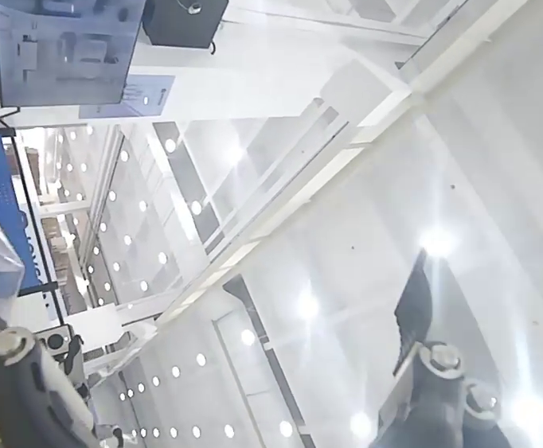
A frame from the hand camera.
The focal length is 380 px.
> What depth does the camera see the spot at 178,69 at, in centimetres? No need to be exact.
354 centimetres
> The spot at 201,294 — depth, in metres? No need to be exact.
6.10 metres
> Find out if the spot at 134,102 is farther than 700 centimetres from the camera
no
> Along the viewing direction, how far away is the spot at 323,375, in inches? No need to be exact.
197 inches
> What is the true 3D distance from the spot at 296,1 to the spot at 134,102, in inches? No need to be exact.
88 inches
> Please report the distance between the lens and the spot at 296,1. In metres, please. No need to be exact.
4.37 metres
